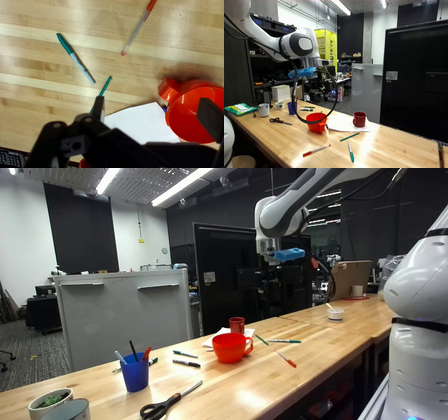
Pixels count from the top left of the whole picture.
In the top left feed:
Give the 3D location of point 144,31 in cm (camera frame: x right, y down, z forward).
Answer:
(7.0, -11.3, 36.6)

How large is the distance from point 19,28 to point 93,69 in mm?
195

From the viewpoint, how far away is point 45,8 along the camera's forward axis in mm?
383

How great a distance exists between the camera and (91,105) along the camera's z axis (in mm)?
470

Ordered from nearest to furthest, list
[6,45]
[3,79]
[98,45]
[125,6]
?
[125,6]
[98,45]
[6,45]
[3,79]

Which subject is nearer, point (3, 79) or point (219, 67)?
point (219, 67)

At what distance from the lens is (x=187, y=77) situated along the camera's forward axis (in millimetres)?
392

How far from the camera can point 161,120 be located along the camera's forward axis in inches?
17.46

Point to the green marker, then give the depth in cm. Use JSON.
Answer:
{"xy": [105, 86], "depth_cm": 43.1}

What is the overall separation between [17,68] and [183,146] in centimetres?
47.2

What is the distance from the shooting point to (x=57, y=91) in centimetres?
47.0

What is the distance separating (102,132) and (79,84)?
36.0 centimetres

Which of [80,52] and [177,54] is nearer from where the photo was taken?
[177,54]

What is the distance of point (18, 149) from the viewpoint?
23.40 inches

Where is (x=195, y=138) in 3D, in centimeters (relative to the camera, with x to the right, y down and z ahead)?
(18.5, 12.0, 37.2)

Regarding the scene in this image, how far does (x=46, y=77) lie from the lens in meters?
0.457

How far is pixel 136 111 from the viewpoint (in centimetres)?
44.7

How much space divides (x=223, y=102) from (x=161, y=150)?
35.6 cm
